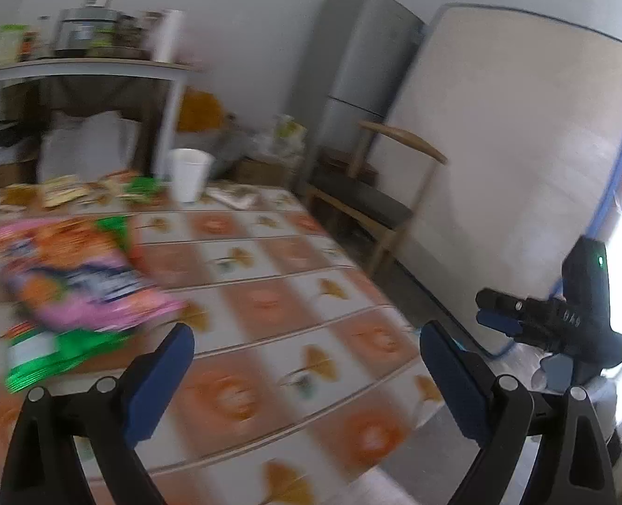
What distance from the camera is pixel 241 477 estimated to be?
0.15 meters

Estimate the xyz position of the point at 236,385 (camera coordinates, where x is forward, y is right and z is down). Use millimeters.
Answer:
(227, -65, 117)

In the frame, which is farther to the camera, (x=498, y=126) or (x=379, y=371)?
(x=498, y=126)

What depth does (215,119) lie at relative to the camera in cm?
162.4

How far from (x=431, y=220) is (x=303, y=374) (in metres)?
1.40

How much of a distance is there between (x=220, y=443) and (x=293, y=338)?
0.14m

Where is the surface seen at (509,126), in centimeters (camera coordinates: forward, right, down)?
(106.8, 99.2, -61.7)

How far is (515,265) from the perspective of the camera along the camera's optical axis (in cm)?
107.9

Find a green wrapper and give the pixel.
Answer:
(49,356)

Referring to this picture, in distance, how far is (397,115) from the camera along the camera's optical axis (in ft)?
5.48

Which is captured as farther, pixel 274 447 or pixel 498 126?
pixel 498 126

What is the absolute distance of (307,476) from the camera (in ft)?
0.56

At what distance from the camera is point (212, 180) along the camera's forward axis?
53.70 inches

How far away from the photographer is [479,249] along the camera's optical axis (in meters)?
1.23

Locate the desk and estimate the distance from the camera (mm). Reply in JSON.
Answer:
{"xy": [268, 305], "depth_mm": 334}

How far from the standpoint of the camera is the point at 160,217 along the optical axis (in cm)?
41.5

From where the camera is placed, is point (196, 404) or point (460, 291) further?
point (460, 291)

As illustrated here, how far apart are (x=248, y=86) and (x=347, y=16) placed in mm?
920

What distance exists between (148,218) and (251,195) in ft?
0.69
